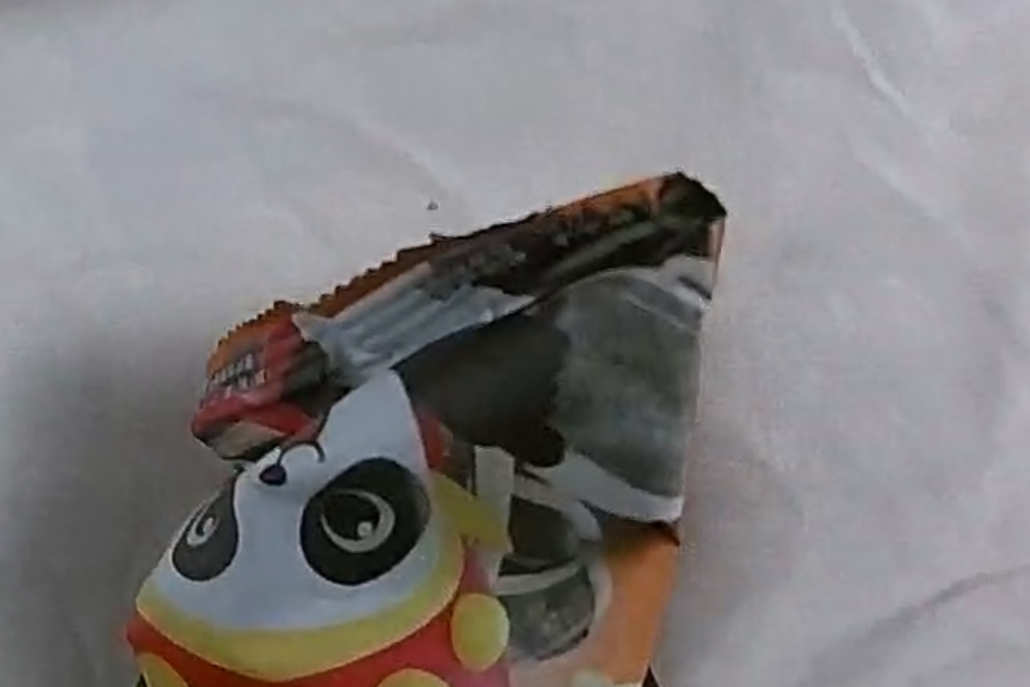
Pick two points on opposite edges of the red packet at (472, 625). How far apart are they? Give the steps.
True size ≈ 4.9 cm
Edge pixels: (135, 611), (655, 634)
Size in the image = sqrt((655 - 135)^2 + (634 - 611)^2) = 521 px
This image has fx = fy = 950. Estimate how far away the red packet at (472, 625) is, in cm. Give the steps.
Depth = focal length * true size / size in the image = 950 * 4.9 / 521 = 8.9 cm
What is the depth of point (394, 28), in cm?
12.0
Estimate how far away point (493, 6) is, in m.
0.118
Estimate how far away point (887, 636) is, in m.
0.119
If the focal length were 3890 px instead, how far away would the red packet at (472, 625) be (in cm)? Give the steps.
Depth = focal length * true size / size in the image = 3890 * 4.9 / 521 = 36.6 cm
